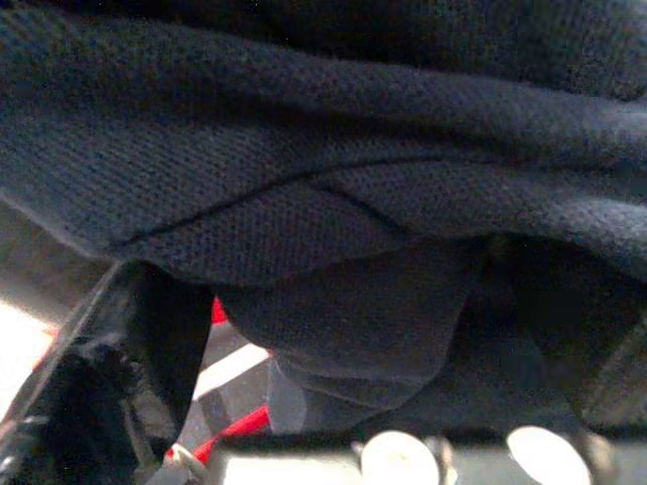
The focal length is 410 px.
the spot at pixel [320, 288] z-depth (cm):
6.9
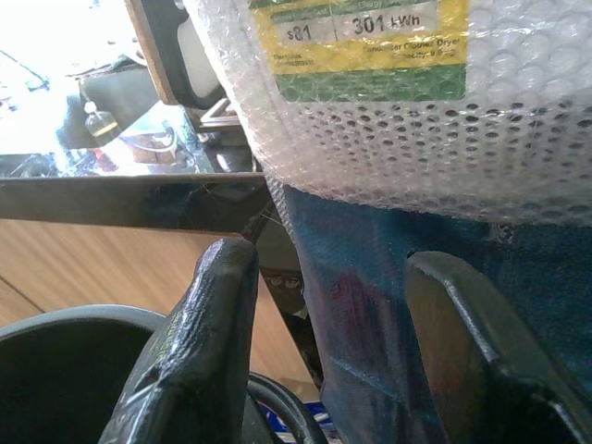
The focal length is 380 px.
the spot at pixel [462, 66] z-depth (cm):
13.3
